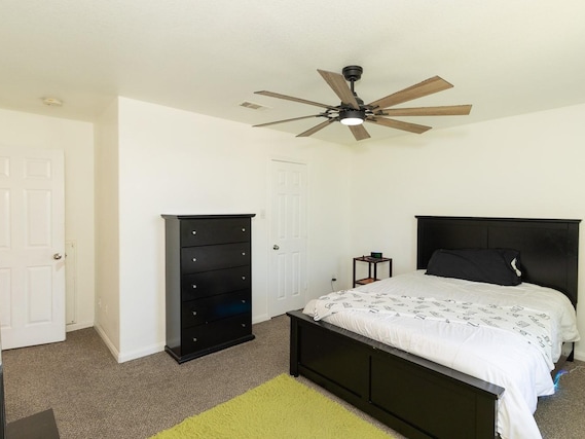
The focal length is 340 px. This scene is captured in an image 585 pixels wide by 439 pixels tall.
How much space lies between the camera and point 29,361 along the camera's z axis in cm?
323

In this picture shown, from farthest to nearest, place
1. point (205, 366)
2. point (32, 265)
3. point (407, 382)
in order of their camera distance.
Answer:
point (32, 265)
point (205, 366)
point (407, 382)

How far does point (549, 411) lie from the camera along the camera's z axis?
231 centimetres

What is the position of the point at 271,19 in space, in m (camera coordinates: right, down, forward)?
(-0.11, -1.07, 1.80)

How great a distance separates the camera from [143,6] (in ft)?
5.69

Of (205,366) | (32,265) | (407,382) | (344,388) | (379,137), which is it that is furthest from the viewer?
(379,137)

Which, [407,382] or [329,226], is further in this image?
[329,226]

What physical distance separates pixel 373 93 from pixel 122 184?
7.92ft

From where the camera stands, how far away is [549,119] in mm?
3252

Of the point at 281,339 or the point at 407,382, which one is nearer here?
the point at 407,382

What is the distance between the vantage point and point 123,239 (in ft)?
10.5

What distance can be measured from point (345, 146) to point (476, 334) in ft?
12.1

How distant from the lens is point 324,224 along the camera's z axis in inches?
195

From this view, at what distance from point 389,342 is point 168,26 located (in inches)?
92.0

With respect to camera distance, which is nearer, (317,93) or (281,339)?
(317,93)

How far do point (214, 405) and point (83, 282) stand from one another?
255 cm

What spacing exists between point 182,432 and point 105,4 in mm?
2489

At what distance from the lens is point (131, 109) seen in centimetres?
318

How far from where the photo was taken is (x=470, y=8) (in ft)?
5.45

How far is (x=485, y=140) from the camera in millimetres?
3695

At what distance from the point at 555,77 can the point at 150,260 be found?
3.82 meters

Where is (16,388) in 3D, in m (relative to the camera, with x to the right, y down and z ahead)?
(-2.17, 1.33, 2.74)

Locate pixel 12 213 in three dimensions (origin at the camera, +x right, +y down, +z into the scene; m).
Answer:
(-2.83, -0.06, 3.53)
